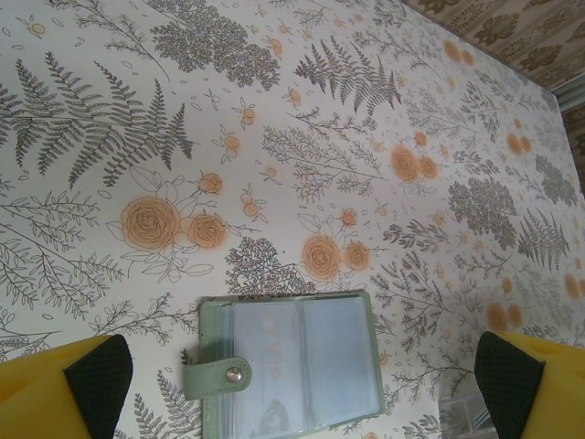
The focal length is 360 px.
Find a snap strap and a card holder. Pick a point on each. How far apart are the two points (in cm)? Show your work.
Snap strap: at (215, 375), depth ≈ 23.2 cm
Card holder: at (292, 361), depth ≈ 27.4 cm
Difference across the image ≈ 5.1 cm
Depth difference = 27.4 - 23.2 = 4.2 cm
Total distance = √(difference across the image² + depth difference²) = √(5.1² + 4.2²) = 6.6 cm
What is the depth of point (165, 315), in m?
0.244
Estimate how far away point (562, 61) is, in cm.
68.8
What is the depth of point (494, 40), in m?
0.628
